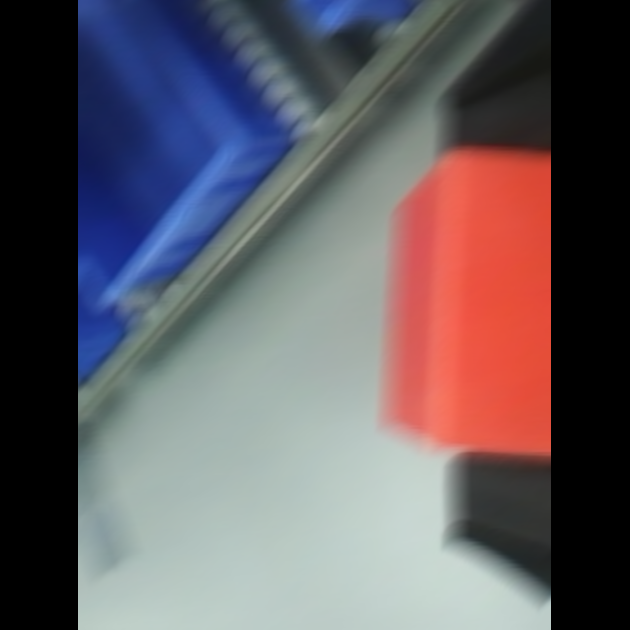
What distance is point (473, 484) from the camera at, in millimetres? 108 millimeters
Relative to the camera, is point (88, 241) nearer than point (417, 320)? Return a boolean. false
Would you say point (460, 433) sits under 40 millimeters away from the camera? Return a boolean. false
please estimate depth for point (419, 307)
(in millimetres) 104 millimeters
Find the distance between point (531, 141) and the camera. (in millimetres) 99 millimeters
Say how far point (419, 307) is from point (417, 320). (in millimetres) 2 millimeters
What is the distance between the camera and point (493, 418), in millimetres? 95 millimeters
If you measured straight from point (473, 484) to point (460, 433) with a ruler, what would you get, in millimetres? 17 millimeters
